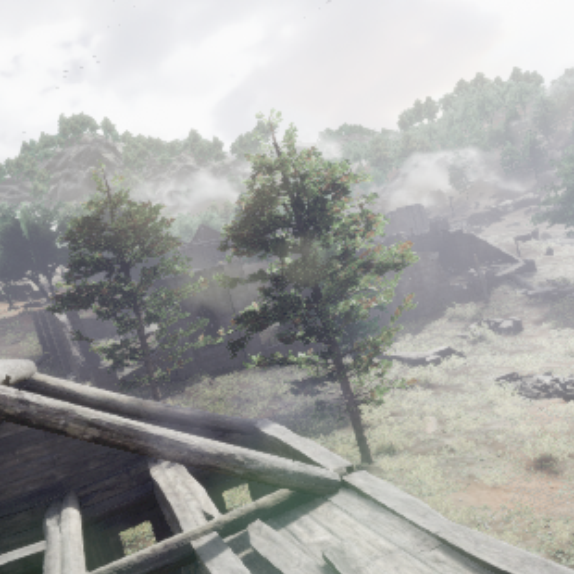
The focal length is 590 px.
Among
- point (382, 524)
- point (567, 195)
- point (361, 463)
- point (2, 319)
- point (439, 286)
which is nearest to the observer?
point (382, 524)

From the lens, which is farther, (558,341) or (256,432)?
(558,341)

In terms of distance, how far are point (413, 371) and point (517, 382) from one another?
20.4 ft

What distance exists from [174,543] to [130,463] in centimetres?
440

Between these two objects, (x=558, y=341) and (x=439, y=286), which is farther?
(x=439, y=286)

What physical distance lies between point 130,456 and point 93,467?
30.9 inches

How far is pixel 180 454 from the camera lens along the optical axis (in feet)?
25.8

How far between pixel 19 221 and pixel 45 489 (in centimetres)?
6342

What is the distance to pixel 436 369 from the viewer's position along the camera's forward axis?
29.9m

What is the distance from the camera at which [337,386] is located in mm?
29407

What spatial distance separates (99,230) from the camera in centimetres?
2437

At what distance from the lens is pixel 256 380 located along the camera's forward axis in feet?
104

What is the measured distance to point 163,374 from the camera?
82.0ft

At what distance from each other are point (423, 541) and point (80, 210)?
73.7 meters

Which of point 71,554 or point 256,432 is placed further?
point 256,432

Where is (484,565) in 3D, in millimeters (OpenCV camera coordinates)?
(2021, 2915, 6045)

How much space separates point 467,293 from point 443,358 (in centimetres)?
1503

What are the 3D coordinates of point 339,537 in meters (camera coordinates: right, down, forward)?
(0.65, 3.24, 7.37)

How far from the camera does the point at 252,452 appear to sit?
8.40 m

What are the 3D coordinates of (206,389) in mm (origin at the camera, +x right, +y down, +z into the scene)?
(-4299, 5530, 30386)

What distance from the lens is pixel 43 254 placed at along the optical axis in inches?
2699

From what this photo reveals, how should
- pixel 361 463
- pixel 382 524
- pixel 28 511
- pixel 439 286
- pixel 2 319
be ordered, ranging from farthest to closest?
pixel 2 319 > pixel 439 286 > pixel 361 463 > pixel 28 511 > pixel 382 524

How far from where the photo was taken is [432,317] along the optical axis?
43.8 m
